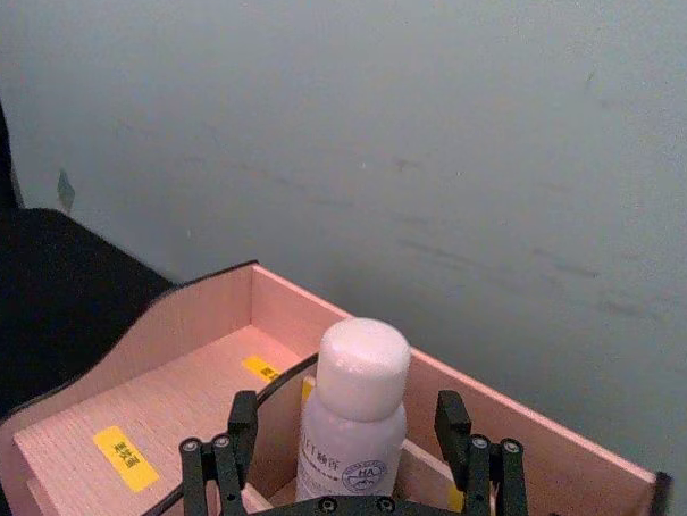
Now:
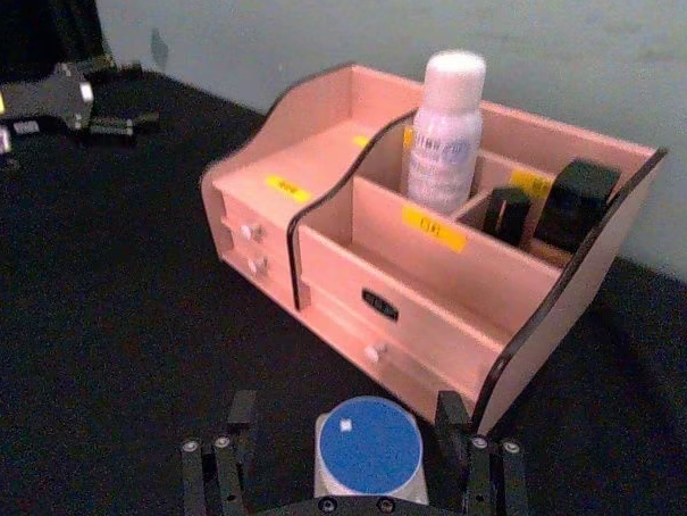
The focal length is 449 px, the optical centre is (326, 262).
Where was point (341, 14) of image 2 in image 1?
[255, 193]
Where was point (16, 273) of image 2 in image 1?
out of view
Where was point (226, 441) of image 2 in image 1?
on the gripper
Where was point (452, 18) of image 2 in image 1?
[378, 221]
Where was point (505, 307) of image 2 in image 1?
out of view
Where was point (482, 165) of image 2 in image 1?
[408, 465]
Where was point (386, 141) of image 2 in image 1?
[275, 402]
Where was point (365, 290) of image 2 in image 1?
out of view
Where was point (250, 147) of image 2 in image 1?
[89, 376]
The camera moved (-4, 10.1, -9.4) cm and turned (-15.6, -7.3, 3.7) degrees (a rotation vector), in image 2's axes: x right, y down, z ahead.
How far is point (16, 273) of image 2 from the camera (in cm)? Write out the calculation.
Same point in image 1: out of view, so can't triangulate
Depth by eye ≈ 42.7 cm
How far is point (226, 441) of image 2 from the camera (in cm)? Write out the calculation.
Same point in image 1: it moves with the camera, so can't triangulate
Depth by eye ≈ 13.7 cm
